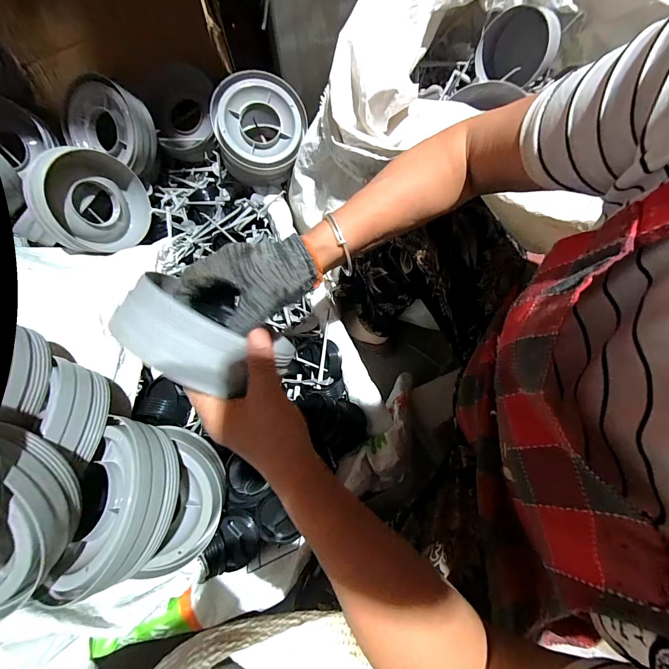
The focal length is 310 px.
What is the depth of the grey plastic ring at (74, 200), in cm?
51.1
